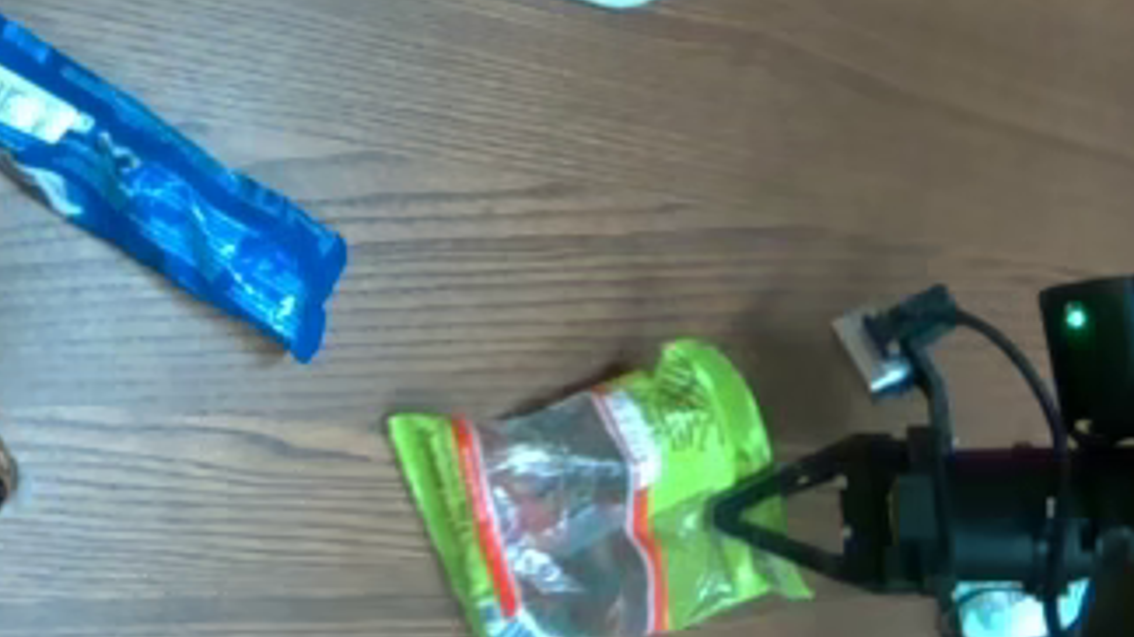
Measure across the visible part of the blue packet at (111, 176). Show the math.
Real size ≈ 5.1 cm
Edge pixels: (83, 225), (150, 110)
Size in the image = √((150 − 83)² + (225 − 110)²) = 133 px
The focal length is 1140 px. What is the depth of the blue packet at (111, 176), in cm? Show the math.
Distance from the camera = focal length × real size ÷ size in the image = 1140 × 5.1 ÷ 133 = 43.7 cm
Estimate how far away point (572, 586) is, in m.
0.52
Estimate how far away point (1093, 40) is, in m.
0.78
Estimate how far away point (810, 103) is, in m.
0.64
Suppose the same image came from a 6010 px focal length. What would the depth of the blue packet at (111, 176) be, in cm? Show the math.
Distance from the camera = focal length × real size ÷ size in the image = 6010 × 5.1 ÷ 133 = 230.5 cm
